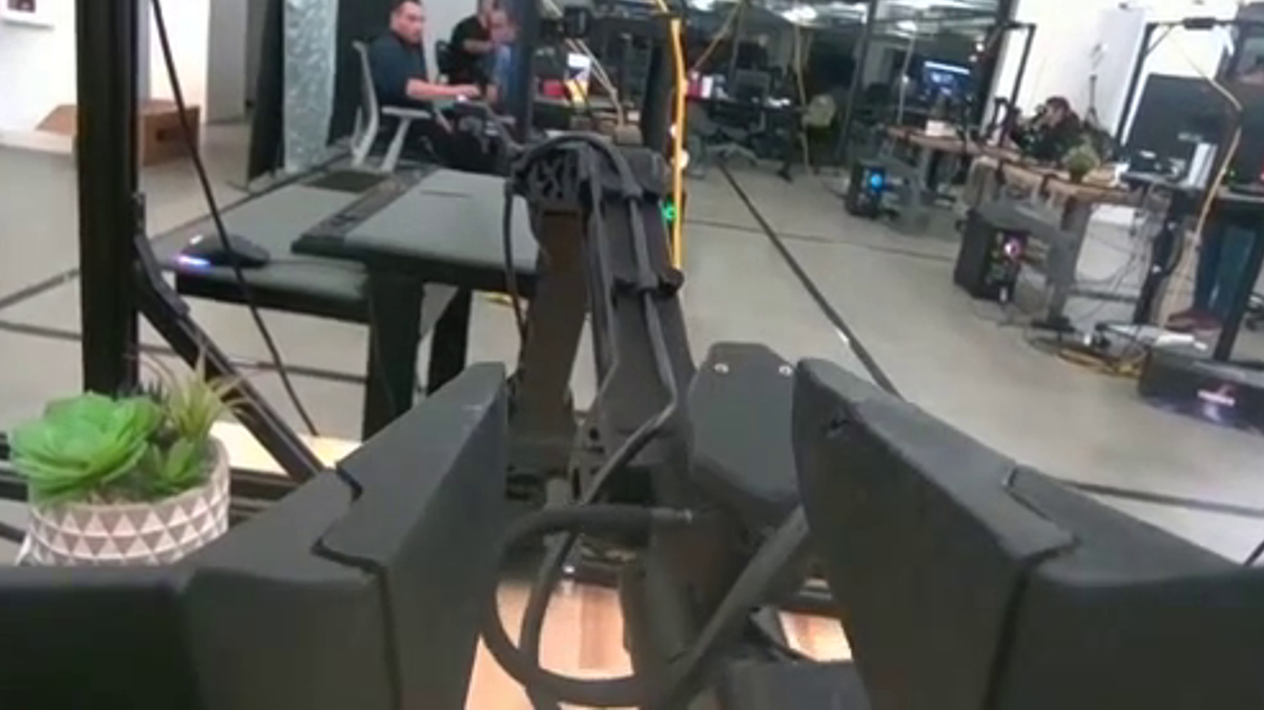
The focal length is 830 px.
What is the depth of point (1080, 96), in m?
5.552
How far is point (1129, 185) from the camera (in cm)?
415.6
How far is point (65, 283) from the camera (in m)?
3.463
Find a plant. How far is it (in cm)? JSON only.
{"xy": [108, 449], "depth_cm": 56.7}
